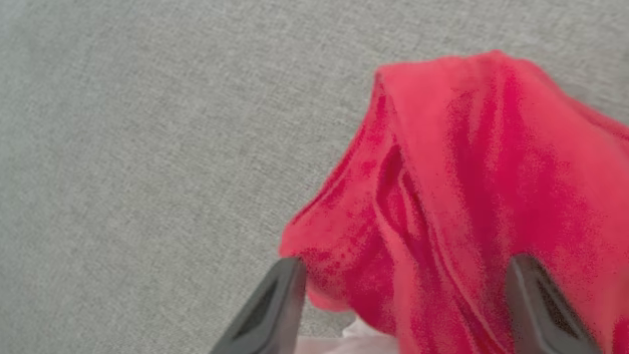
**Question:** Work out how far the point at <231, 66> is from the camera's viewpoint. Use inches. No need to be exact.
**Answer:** 9 in.

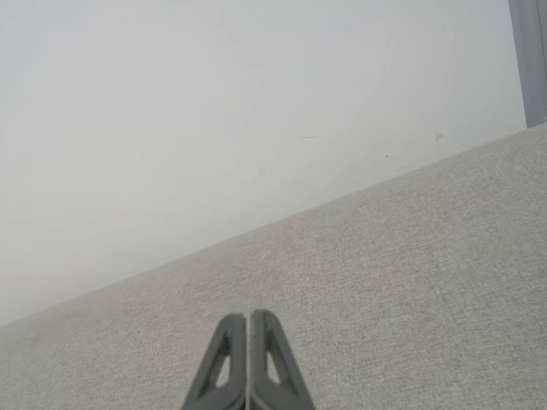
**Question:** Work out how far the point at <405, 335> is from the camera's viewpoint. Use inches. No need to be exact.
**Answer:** 11 in.

